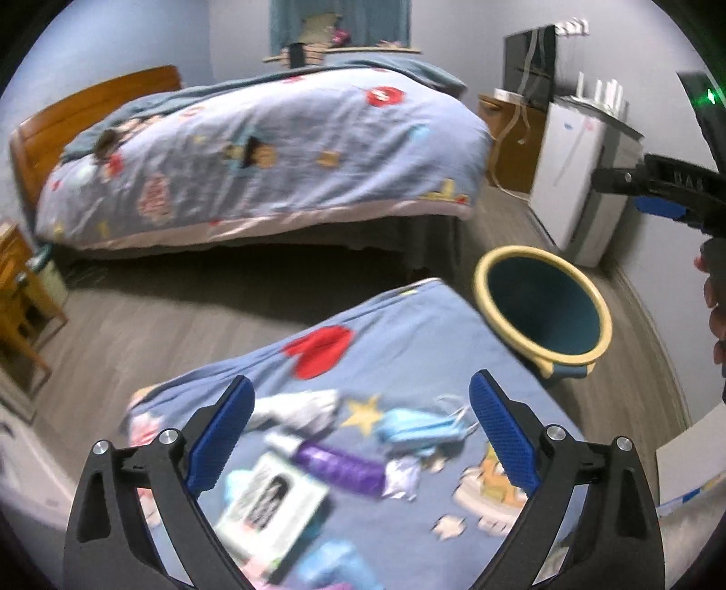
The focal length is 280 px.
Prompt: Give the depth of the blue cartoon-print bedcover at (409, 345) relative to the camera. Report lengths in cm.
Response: 35.7 cm.

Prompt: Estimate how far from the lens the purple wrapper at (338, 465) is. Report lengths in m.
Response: 0.231 m.

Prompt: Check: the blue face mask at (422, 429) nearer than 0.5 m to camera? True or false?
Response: True.

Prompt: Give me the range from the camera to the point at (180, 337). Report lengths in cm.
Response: 65.0 cm.

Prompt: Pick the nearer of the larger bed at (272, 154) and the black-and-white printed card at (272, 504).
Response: The black-and-white printed card.

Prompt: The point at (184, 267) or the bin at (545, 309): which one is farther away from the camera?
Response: The point at (184, 267).

